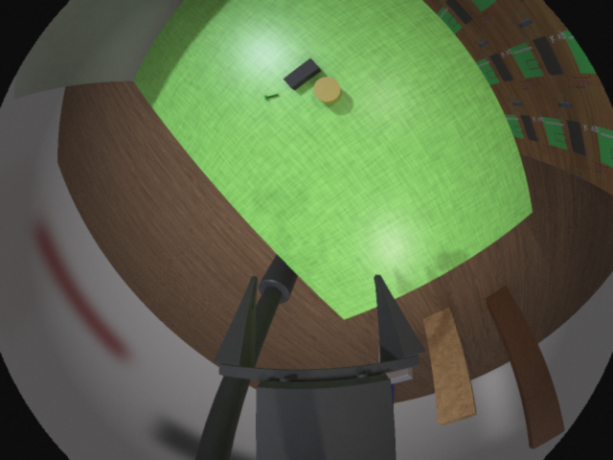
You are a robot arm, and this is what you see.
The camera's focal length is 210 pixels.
Looking at the block at (302, 74) and point (309, 239), the camera sits closer to the block at (302, 74).
Along the camera's viewing axis, the cylinder at (328, 90) is 0.265 metres out.
From the viewpoint of this photo, point (416, 182) is 0.337 metres away.
Given point (519, 239) and point (319, 118), the farther one from the lens is point (519, 239).
The distance from the camera to point (474, 143) comes out to 0.269 metres.
In this image, the depth of point (440, 204) is roughly 0.343 metres.
